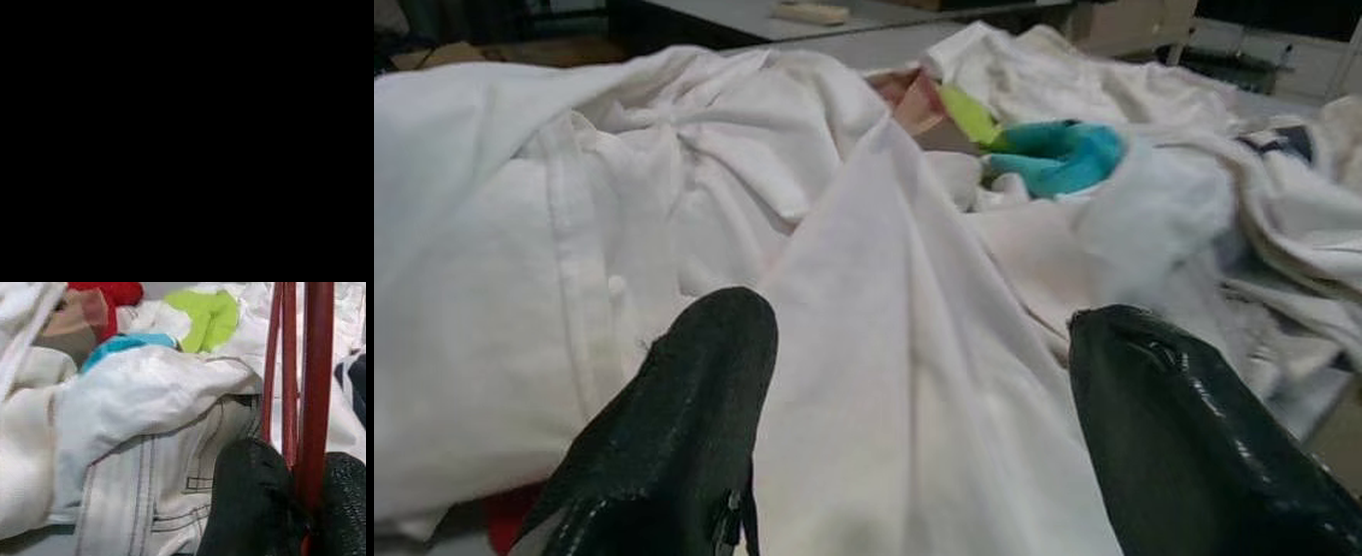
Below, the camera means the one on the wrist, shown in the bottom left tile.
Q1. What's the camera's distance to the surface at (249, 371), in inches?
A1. I'd estimate 11.8 in.

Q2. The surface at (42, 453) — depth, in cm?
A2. The surface at (42, 453) sits about 28.5 cm away.

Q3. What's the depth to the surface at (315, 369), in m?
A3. Depth: 0.061 m.

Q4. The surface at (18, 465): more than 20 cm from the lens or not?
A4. Yes.

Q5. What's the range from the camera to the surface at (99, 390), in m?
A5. Maybe 0.276 m.

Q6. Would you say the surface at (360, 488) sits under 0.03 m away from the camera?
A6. No.

